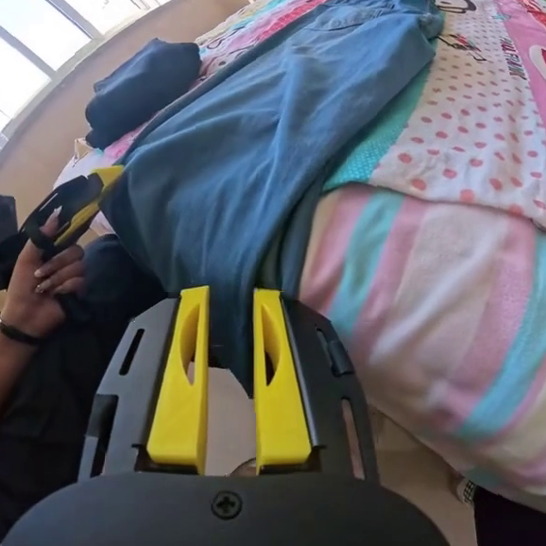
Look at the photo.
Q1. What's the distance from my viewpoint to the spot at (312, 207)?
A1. 0.163 m

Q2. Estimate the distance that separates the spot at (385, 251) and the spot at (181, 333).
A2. 0.113 m

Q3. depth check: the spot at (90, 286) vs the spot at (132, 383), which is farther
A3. the spot at (90, 286)

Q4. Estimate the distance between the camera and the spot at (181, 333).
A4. 0.088 m

